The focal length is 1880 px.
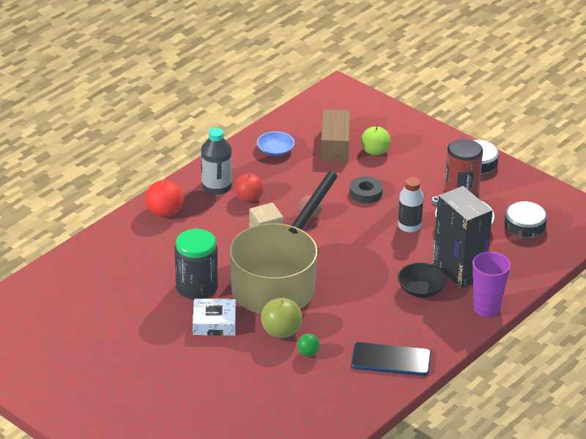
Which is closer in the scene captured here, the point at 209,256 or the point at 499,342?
the point at 209,256

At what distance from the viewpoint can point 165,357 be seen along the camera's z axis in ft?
11.62

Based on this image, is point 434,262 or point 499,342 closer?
point 434,262

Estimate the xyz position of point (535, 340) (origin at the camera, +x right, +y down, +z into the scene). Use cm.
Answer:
(58.1, 29.1, 451.7)

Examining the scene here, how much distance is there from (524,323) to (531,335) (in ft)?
0.14

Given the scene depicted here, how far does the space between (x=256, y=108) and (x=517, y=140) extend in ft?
2.40

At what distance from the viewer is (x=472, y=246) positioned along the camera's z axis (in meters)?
3.66

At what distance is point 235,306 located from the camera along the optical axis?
361.8cm

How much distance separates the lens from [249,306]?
3.65 m

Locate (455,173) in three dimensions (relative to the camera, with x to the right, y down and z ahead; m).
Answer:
(0.336, -0.095, 3.903)

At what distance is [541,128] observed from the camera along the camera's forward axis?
17.106 feet

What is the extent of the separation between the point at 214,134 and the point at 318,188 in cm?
25.9

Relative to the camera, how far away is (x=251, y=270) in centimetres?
374.3

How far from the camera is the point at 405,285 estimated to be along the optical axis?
12.161ft

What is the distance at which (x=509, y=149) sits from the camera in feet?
16.84

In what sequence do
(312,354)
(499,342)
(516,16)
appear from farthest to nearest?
(516,16) > (499,342) > (312,354)

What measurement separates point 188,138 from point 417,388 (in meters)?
1.82
